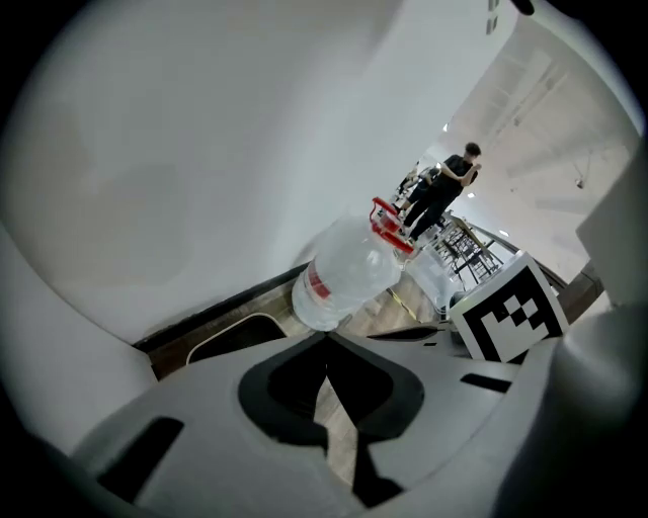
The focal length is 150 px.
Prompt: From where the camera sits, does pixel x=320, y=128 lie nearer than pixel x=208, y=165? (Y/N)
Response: N.

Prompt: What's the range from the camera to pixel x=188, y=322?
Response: Pixel x=188, y=322 sits about 14 inches away.

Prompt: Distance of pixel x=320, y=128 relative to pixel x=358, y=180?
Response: Around 10 inches.

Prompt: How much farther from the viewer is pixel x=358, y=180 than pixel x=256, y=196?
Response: I'd say 8 inches.

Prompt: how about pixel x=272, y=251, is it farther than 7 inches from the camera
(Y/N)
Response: Y.

